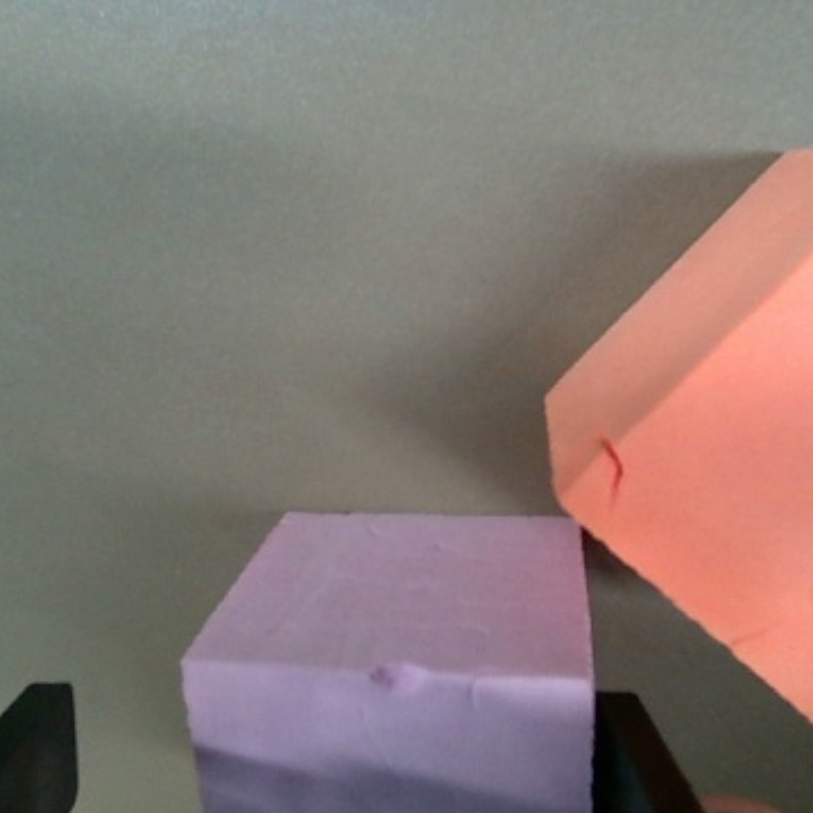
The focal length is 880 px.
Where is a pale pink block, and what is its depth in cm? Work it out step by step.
Location: (395, 743)
Edge pixels: (189, 725), (592, 725)
Size in pixels = 592 - 189 = 403 px
Physical size: about 6.0 cm
Depth = focal length * physical size / size in pixels = 880 * 6.0 / 403 = 13.1 cm
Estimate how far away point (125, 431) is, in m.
0.189
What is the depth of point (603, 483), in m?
0.116
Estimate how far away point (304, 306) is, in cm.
17.6
